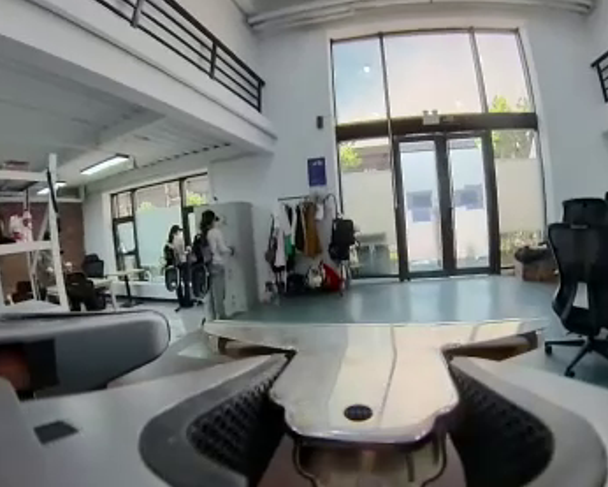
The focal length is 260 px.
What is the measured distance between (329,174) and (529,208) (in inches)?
103.01

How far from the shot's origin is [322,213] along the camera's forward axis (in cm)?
312.3

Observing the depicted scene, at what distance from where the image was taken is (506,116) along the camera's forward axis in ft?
8.200

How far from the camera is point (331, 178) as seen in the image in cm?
317.2

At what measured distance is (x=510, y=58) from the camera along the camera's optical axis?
2.330 m

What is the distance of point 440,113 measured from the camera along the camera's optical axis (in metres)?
2.777

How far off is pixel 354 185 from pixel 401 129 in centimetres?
93.7

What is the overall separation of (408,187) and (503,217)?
1291mm

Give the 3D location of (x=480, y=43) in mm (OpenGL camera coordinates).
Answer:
(2177, 2645, -2429)

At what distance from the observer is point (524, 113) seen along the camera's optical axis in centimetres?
240.8

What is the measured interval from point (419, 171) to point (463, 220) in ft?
2.769

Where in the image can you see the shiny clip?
[369,377]

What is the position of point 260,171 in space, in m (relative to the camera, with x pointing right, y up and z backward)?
(-0.569, 0.916, -3.409)

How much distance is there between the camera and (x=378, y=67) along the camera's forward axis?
2912 mm

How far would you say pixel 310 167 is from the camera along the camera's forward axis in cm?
322.7
